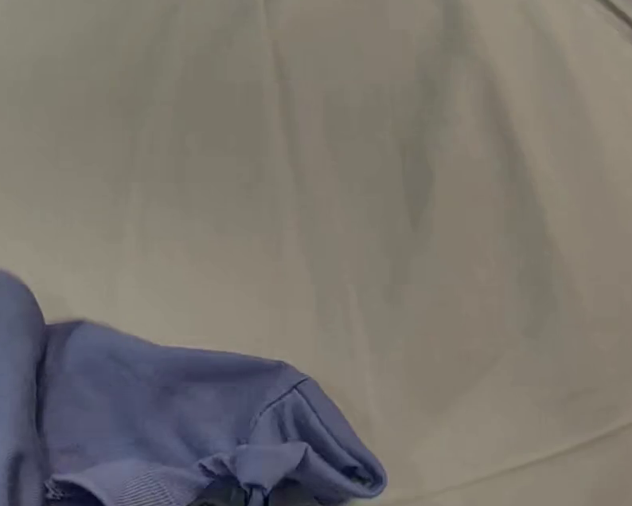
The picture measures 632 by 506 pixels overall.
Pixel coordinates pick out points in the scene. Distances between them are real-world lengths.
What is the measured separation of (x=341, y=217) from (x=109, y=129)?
0.106 m

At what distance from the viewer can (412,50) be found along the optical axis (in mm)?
199

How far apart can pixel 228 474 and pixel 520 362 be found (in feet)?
0.295

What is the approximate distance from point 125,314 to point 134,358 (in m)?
0.018

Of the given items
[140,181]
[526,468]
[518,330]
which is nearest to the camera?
[526,468]

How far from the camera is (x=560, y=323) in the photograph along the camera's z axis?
132mm

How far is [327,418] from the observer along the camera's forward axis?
110 mm

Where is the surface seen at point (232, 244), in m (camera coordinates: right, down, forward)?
(-0.027, -0.003, 0.145)

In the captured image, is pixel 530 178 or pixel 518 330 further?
pixel 530 178

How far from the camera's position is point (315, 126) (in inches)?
6.77

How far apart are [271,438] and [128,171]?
11.3cm

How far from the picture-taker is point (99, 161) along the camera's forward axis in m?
0.165

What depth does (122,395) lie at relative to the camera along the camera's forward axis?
0.116 meters

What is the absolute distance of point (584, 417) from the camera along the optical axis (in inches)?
4.60

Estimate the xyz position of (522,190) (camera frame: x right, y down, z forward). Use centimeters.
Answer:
(7.7, -2.4, 15.8)

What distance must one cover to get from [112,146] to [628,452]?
0.710 ft

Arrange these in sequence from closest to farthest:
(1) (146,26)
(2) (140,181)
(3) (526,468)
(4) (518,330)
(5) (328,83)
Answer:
(3) (526,468) < (4) (518,330) < (2) (140,181) < (5) (328,83) < (1) (146,26)

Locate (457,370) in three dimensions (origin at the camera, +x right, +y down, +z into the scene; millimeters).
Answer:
(42, 33, 125)

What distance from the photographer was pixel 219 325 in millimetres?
131

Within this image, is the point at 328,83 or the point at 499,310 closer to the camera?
the point at 499,310

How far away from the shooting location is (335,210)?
152 mm

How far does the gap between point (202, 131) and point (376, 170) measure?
0.070 meters

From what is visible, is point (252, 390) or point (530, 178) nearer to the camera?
point (252, 390)
